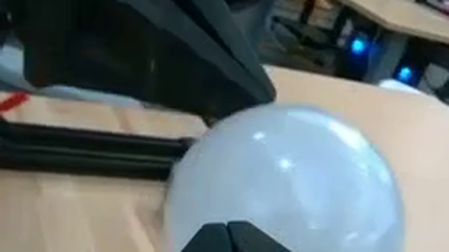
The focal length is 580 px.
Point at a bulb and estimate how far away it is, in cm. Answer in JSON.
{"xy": [284, 169], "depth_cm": 14.1}
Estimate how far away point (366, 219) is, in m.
0.138
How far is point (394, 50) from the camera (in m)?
2.698
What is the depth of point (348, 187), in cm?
14.0
